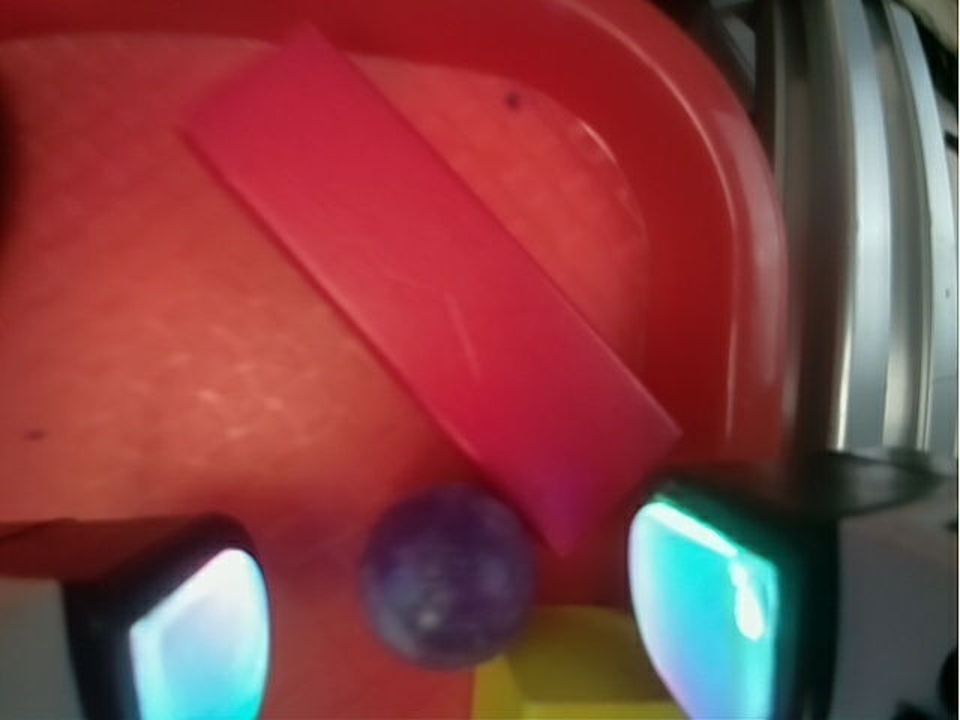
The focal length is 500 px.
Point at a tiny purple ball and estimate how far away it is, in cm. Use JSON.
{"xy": [447, 573], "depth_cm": 6.5}
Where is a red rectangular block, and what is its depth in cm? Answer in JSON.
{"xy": [381, 224], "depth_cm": 7.8}
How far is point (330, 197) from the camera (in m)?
0.077
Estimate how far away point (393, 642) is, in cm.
6.4
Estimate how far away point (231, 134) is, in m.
0.077
